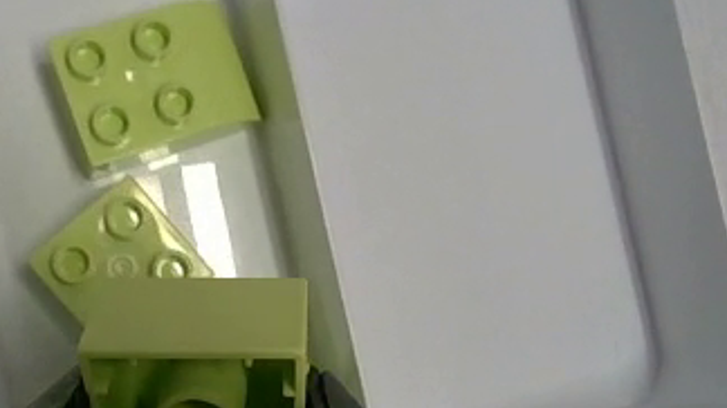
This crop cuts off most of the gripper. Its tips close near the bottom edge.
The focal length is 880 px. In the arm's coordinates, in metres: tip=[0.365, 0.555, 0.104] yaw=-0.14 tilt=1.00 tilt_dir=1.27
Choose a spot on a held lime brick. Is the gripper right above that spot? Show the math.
Held lime brick: pixel (194, 357)
Spot straight below the gripper: (205, 388)
Gap right in the picture: about -0.007 m
Gap up in the picture: about 0.005 m
Picture right, in the arm's axes = (cos(yaw), sin(yaw)) = (cos(-0.14), sin(-0.14)) = (0.990, -0.140)
Picture up, in the arm's axes = (-sin(yaw), cos(yaw)) = (0.140, 0.990)
Move = gap right * picture right + gap up * picture up = -0.007 * (0.990, -0.140) + 0.005 * (0.140, 0.990) = (-0.006, 0.006) m
New position = tip + move = (0.365, 0.555) + (-0.006, 0.006) = (0.359, 0.561) m
Length of the move = sqrt((-0.006)^2 + 0.006^2) = 0.008 m
Lined up (within 0.02 m)? 0.008 < 0.02, so yes
